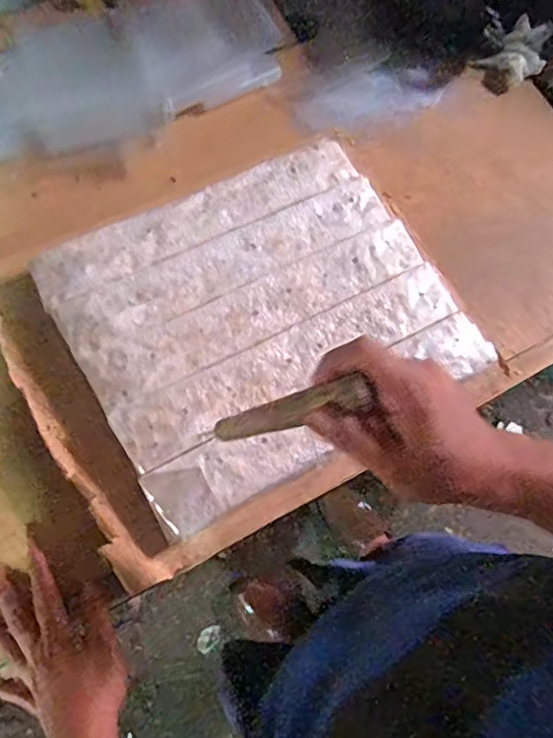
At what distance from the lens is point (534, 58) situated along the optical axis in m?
0.766

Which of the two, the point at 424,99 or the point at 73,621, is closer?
the point at 73,621

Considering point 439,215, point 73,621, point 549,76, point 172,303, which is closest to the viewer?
point 73,621

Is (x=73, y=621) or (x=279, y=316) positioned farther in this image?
(x=279, y=316)

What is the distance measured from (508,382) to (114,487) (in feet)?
1.394

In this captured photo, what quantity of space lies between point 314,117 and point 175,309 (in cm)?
34.1

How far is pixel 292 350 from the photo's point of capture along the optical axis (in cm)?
56.1

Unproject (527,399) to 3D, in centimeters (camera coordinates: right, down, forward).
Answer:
(66.6, 8.2, 148.2)

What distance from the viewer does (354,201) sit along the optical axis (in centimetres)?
62.8

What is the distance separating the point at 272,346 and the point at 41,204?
0.335 m

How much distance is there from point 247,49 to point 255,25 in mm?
36

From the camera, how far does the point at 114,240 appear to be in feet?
1.916

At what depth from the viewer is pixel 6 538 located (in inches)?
21.49

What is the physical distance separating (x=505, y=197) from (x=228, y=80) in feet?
1.280

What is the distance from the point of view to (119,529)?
520mm

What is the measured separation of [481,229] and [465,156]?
110mm

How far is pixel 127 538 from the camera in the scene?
519 mm

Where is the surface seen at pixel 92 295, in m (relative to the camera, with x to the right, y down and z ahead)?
(-0.184, -0.074, 0.561)

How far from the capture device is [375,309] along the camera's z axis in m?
0.584

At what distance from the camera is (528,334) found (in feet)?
2.159

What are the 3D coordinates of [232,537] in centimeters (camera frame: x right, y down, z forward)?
(-4.2, 16.2, 53.7)

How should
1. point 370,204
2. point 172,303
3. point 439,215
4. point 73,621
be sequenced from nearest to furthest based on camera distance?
point 73,621 < point 172,303 < point 370,204 < point 439,215

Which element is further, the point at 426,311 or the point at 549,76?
the point at 549,76
